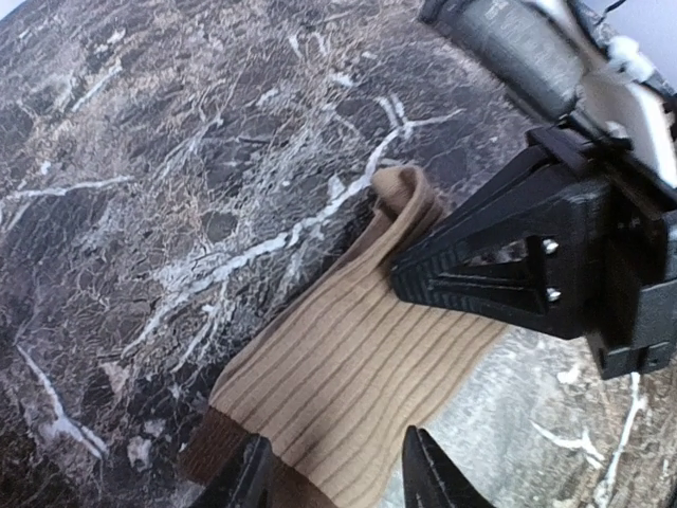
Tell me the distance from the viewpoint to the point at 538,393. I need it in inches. 6.3in
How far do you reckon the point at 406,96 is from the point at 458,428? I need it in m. 0.185m
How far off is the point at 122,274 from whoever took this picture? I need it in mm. 151mm
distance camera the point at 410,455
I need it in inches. 3.1in
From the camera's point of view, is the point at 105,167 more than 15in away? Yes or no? no
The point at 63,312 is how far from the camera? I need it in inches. 5.6in
